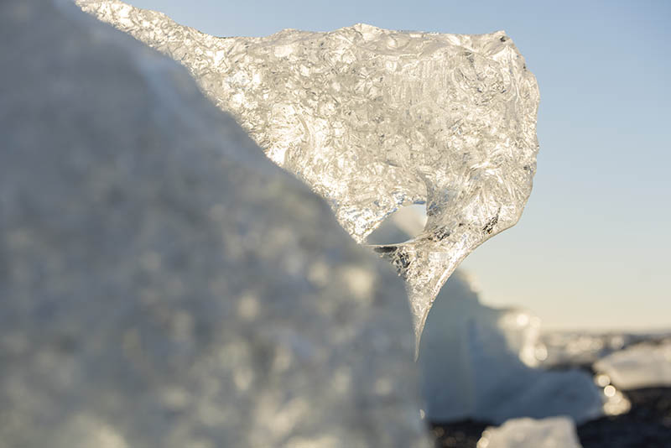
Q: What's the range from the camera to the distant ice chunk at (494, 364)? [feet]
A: About 12.1 ft from the camera.
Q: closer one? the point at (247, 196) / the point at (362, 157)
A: Closer: the point at (247, 196)
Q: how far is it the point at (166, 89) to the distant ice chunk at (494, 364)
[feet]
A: About 8.3 ft apart.
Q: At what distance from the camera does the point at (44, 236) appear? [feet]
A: Roughly 4.8 ft from the viewpoint.
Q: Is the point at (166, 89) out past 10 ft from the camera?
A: no
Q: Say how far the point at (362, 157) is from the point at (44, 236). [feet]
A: Approximately 2.3 ft.
